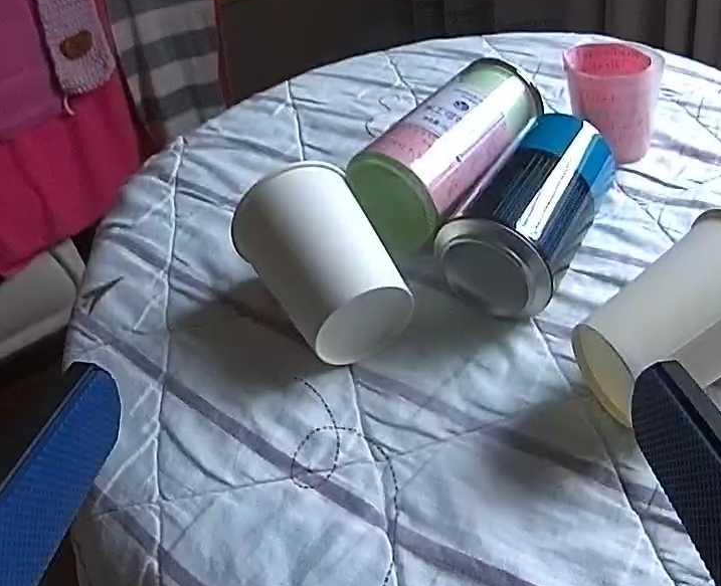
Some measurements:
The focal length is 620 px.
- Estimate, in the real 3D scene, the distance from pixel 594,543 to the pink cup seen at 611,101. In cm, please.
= 27.2
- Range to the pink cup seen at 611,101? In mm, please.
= 361
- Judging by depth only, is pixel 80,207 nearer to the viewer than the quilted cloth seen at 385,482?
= No.
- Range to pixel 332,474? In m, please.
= 0.266
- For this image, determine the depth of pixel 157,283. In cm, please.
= 37.0
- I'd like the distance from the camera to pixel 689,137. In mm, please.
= 398
